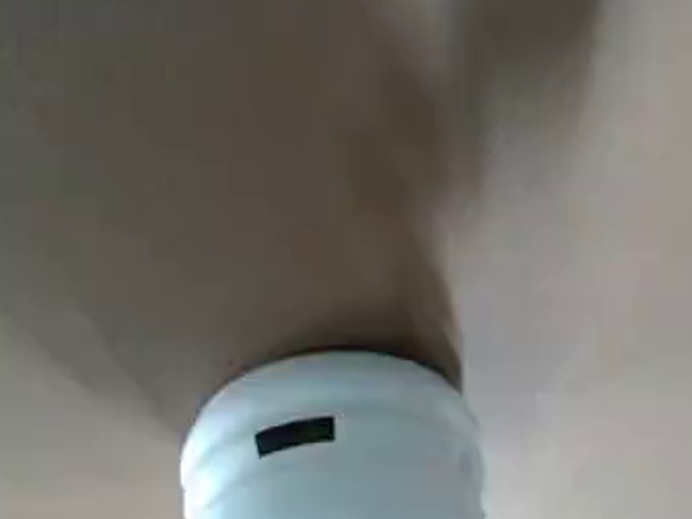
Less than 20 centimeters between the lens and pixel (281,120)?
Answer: Yes.
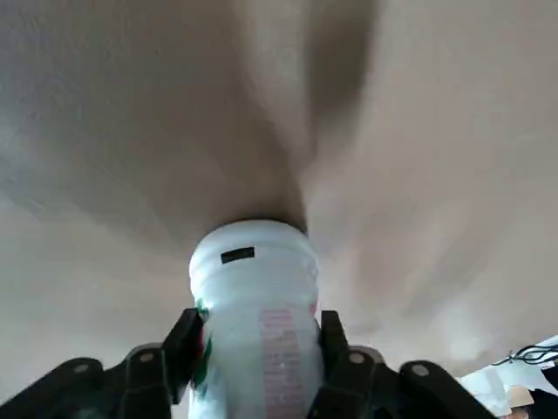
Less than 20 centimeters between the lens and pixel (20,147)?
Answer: Yes.
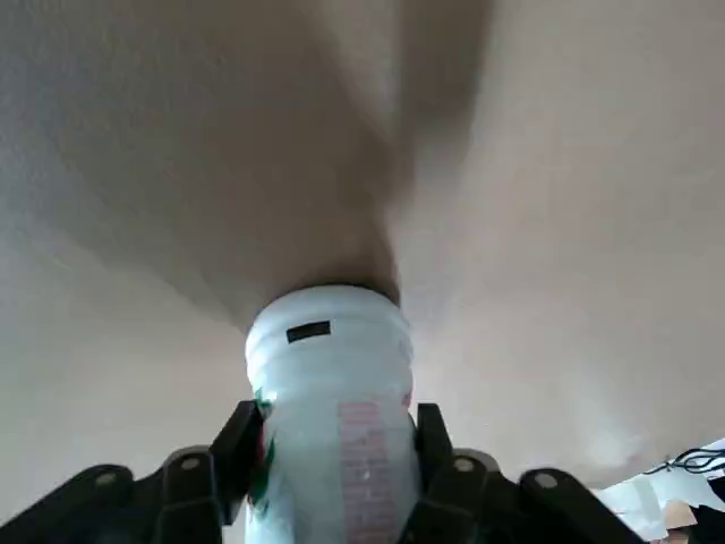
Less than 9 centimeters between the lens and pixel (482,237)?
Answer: No.
